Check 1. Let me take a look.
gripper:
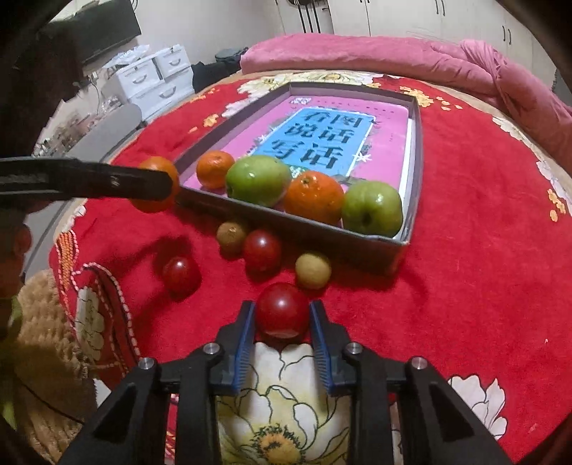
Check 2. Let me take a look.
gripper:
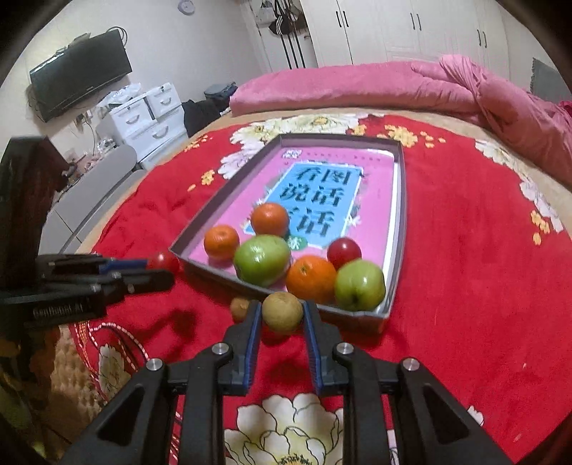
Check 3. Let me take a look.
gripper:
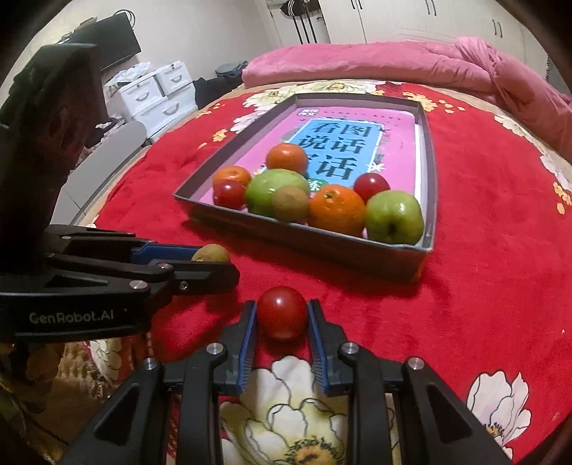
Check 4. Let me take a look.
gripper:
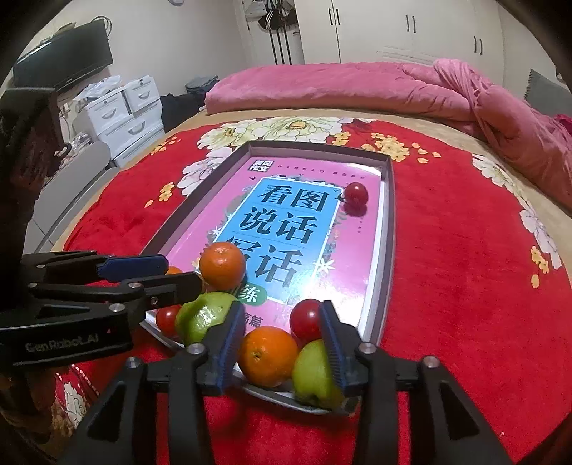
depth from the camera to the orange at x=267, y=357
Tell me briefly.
Depth: 117 millimetres.
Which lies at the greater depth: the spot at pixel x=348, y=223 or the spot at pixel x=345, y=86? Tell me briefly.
The farther one is the spot at pixel x=345, y=86.
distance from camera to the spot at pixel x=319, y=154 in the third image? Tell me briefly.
I'd say 231 millimetres.
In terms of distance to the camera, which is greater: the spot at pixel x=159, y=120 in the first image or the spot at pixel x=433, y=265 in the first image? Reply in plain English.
Looks like the spot at pixel x=159, y=120 in the first image.
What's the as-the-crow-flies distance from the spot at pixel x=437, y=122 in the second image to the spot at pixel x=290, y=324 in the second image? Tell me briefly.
The distance is about 658 millimetres.
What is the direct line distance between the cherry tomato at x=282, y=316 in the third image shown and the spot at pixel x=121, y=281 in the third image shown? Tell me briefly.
I get 73 millimetres.
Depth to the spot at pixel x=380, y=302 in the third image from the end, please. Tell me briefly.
It's about 137 millimetres away.
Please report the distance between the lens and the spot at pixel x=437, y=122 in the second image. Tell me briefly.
420 millimetres.
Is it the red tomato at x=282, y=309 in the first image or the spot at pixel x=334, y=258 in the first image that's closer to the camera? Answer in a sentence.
The red tomato at x=282, y=309 in the first image sits closer.
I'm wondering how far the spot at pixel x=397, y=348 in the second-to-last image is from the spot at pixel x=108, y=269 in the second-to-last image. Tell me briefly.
approx 148 millimetres
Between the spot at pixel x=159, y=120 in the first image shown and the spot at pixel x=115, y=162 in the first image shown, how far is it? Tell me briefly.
I get 161 millimetres.
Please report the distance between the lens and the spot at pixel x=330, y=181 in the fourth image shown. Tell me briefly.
Maybe 280 millimetres.
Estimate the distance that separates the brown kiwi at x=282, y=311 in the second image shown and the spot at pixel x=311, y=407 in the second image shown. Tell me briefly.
~86 millimetres
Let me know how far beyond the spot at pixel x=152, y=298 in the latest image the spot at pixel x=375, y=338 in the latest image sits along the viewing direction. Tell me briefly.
28 millimetres.
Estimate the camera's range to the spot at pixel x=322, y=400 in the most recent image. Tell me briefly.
It's 97 millimetres away.
